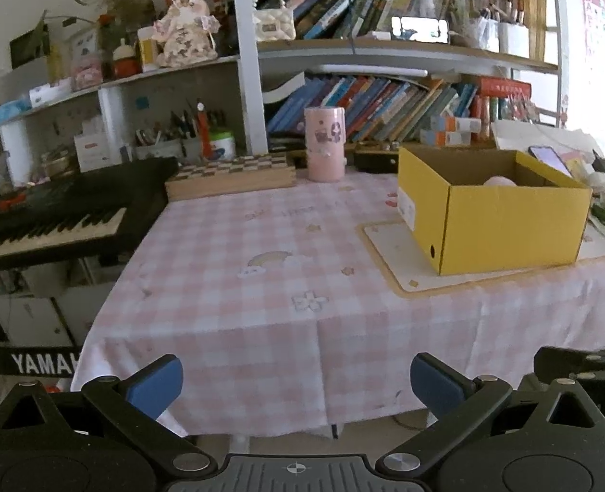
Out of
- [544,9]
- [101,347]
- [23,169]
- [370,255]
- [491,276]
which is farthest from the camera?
[23,169]

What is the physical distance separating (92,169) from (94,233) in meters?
0.441

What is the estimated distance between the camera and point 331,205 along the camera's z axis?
2.175 feet

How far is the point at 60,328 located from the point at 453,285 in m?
1.323

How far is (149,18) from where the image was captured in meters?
0.819

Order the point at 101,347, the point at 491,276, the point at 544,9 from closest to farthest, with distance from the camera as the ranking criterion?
the point at 101,347 < the point at 491,276 < the point at 544,9

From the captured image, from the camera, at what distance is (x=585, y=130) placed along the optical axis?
1.201 meters

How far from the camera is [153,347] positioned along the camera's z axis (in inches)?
14.75

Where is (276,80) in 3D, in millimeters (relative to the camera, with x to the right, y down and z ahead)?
(-79, -517, 1033)

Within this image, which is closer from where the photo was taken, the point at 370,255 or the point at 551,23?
the point at 370,255

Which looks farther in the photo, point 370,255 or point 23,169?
point 23,169

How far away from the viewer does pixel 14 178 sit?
0.866m

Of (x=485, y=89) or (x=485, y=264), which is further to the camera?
(x=485, y=89)

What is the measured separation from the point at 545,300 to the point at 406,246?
0.218 meters

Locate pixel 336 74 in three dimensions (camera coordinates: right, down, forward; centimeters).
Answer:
(9.3, -46.6, 89.6)

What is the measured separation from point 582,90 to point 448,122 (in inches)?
36.49

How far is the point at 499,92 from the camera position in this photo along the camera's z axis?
3.069ft

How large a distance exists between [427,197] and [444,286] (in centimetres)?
12.3

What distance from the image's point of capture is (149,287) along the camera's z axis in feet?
1.485

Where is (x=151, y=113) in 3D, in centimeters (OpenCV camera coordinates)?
(-49.7, -44.4, 105.9)

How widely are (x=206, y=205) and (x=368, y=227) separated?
34.1cm

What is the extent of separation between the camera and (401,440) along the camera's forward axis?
96.6 cm

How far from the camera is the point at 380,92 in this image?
92.1 cm
